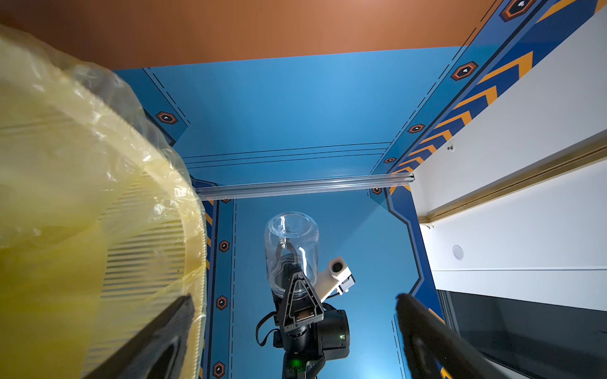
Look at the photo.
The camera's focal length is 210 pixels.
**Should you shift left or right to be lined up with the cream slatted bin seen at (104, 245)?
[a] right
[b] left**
b

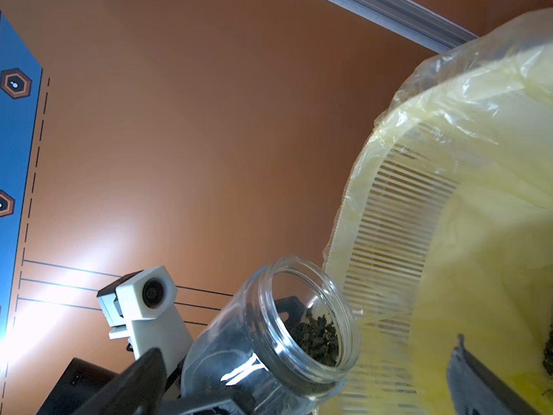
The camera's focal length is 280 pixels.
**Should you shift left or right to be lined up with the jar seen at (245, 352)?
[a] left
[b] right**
a

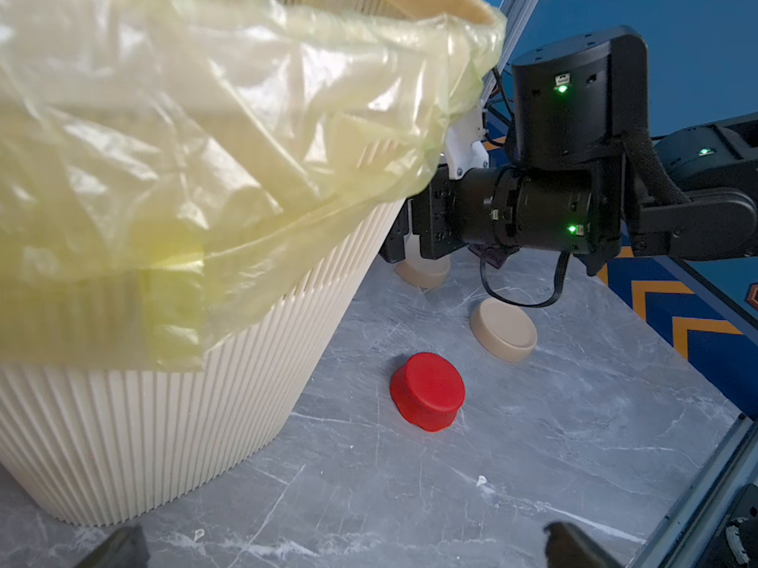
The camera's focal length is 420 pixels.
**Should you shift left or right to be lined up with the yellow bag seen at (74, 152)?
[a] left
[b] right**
a

